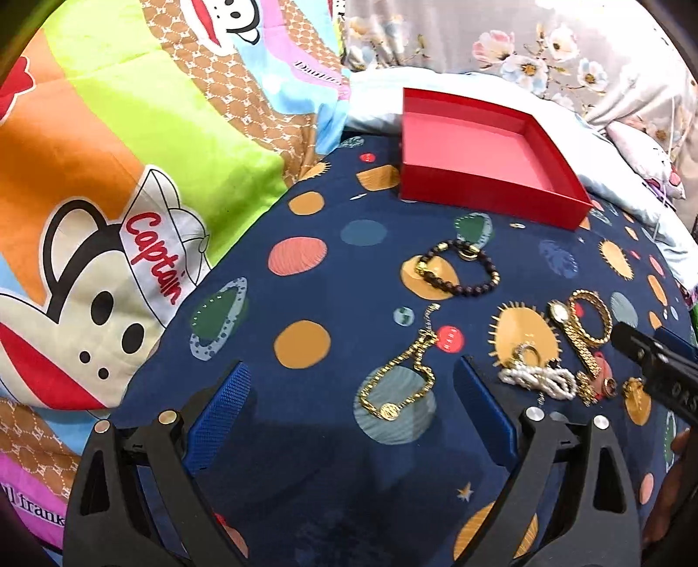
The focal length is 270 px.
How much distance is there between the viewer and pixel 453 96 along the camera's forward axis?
13.36 inches

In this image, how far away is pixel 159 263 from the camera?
170 mm

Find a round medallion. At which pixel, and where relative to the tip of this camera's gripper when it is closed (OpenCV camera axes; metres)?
(390, 412), offset (0.023, 0.038, 0.007)

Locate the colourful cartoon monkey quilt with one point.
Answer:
(109, 218)

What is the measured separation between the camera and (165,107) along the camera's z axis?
6.16 inches

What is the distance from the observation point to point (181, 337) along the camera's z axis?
164mm

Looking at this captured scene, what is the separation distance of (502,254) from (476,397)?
0.573 ft

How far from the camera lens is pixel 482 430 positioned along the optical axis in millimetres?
79

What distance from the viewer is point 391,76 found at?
0.719 metres

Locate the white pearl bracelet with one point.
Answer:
(539, 380)

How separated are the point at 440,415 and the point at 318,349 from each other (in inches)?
3.33

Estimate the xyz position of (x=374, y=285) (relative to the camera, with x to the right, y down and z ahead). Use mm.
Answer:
(19, 2, 196)

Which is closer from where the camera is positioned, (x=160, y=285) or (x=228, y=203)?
(x=160, y=285)

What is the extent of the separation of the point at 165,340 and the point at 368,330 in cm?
14.9

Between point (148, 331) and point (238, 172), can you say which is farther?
point (238, 172)

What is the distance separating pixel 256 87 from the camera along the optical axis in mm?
296

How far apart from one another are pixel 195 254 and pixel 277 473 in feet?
0.601

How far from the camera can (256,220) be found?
10.05 inches

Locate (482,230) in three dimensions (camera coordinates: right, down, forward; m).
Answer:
(0.132, -0.053, 0.239)

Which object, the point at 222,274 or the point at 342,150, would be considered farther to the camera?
the point at 342,150
